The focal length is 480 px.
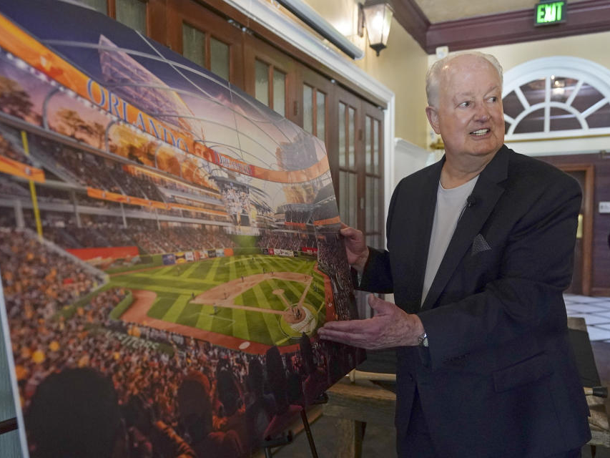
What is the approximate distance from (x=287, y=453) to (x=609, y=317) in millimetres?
5336

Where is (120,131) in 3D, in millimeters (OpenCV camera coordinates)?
(-278, -147, 717)

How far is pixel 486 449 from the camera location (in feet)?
3.79

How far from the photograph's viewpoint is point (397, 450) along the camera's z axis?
141 centimetres

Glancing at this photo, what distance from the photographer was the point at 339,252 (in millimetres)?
1457

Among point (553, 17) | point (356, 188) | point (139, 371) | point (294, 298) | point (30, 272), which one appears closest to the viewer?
point (30, 272)

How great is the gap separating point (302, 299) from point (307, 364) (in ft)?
0.51

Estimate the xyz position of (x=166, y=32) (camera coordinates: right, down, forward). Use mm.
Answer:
(-502, -710, 1726)

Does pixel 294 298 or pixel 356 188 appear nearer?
pixel 294 298

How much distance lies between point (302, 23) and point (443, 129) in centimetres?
167

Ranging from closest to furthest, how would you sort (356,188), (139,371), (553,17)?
1. (139,371)
2. (356,188)
3. (553,17)

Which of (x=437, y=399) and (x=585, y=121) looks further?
(x=585, y=121)

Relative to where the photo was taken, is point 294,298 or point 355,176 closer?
point 294,298

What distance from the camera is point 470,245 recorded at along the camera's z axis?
1167mm

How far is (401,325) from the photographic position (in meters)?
1.05

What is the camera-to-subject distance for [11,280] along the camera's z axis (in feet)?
1.76

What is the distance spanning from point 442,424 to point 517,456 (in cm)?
18

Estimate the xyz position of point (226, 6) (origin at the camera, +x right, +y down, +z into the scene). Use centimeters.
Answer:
(-33, -93, 201)

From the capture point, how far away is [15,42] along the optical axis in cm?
57

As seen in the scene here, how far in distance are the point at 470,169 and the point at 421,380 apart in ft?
1.87

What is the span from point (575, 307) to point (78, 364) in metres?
7.65

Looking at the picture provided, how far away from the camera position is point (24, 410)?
0.54m

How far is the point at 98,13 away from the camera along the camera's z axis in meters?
0.73
